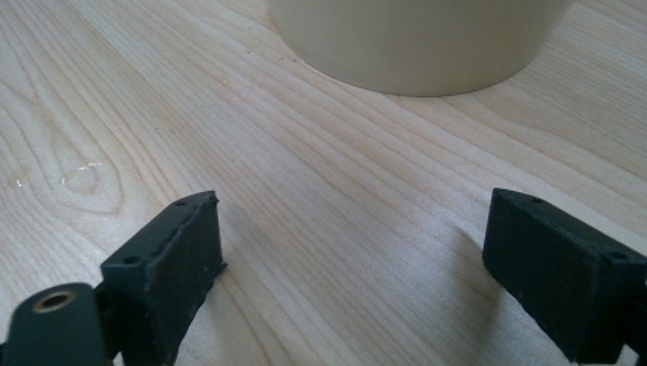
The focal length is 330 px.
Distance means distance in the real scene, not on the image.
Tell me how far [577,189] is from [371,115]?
76 mm

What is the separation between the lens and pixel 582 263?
61mm

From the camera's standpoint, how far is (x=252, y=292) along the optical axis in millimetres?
97

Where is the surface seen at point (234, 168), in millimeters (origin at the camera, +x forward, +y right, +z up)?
(118, -31, 5)

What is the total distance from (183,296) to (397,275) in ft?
0.20

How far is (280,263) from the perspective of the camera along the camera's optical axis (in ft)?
0.33

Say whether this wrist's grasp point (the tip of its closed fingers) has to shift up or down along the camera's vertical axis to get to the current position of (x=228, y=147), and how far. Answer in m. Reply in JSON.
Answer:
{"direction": "up", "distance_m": 0.020}

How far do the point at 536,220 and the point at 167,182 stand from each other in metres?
0.11

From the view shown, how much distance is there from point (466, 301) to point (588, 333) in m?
0.04

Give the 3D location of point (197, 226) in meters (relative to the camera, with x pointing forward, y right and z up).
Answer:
(0.071, -0.027, -0.009)

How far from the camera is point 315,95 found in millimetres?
135

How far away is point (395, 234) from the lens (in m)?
0.11

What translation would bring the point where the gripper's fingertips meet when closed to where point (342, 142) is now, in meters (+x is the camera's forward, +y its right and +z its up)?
(0.011, -0.002, 0.021)

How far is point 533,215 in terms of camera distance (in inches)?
2.86

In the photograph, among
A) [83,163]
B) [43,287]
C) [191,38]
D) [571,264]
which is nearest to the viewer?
[571,264]

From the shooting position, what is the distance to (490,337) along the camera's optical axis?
9.1 cm

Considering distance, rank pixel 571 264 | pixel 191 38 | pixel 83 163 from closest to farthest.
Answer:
pixel 571 264
pixel 83 163
pixel 191 38

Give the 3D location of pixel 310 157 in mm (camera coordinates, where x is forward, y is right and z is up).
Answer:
(120, -4, 9)

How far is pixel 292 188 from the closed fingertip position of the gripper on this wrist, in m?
0.02

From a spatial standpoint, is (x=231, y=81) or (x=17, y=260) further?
(x=231, y=81)

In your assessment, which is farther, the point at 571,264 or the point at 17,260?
the point at 17,260

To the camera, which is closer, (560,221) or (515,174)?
(560,221)

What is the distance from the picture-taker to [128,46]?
0.489 ft

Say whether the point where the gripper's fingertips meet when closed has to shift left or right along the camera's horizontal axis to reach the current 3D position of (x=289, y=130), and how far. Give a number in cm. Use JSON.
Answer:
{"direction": "left", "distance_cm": 2.2}

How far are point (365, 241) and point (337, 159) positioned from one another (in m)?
0.03

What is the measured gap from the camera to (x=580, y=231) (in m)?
0.07

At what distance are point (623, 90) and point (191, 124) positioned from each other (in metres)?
0.17
